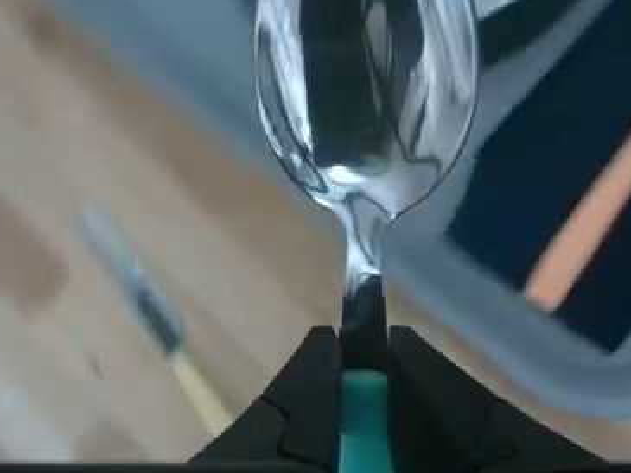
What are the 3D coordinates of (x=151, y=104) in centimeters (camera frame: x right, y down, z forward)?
(-9.5, -7.7, 32.8)

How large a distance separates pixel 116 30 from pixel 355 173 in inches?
10.25

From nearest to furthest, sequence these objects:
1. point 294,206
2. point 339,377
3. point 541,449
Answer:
1. point 541,449
2. point 339,377
3. point 294,206

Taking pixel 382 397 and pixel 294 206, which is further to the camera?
pixel 294 206

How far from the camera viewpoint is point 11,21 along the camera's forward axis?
1.109ft

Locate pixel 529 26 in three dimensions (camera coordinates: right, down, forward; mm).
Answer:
(110, -108, 293)

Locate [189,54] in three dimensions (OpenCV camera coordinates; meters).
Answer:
(-0.071, -0.103, 0.320)

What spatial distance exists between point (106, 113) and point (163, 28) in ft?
0.195

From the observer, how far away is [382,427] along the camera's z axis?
0.090m

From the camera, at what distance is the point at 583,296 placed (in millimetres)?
288

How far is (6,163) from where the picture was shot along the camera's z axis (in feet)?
1.124

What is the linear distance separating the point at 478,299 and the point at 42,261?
0.842 ft

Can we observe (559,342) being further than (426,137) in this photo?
Yes

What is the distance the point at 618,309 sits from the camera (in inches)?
11.24

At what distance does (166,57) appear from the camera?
1.045 feet

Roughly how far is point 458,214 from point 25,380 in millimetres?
281

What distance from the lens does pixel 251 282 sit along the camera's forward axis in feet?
1.065

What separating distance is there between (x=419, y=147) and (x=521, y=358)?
0.216 m

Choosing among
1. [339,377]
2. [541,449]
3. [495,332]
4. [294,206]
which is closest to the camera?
[541,449]

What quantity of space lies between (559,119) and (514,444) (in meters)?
0.261

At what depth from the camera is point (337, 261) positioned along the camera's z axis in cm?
31.7

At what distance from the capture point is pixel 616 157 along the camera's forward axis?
28.5 cm

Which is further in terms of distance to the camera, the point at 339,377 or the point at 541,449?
the point at 339,377
